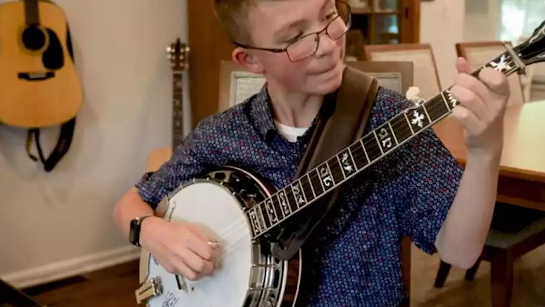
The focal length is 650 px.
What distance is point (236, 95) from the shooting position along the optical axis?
200 cm

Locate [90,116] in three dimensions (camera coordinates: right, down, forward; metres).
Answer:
(-0.75, -0.15, 2.73)

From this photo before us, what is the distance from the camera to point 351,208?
105 cm

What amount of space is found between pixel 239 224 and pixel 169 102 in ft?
6.26

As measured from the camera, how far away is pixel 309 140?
1.07 meters

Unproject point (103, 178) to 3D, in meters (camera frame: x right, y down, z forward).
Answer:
(-0.72, 0.11, 2.81)

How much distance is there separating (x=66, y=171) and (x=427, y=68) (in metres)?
1.52

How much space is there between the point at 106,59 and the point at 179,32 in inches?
14.4

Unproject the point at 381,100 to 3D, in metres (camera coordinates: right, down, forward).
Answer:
(0.18, -0.09, 1.06)

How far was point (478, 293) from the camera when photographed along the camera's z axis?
8.08 feet

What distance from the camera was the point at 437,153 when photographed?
3.24ft

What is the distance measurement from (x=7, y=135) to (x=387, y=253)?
6.23 ft

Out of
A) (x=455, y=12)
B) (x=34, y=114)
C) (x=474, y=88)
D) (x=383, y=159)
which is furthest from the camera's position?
(x=455, y=12)

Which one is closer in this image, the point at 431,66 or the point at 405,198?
the point at 405,198

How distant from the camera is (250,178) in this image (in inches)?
43.8

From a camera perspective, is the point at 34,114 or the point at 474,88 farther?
the point at 34,114

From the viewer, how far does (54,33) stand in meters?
2.46

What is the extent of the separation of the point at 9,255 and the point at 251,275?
1.84m

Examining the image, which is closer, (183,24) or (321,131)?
(321,131)

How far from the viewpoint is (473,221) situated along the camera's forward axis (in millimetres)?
908

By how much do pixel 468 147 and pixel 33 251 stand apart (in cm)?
223

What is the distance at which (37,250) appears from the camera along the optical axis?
2678mm

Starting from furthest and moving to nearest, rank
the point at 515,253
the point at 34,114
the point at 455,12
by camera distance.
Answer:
the point at 455,12 → the point at 34,114 → the point at 515,253
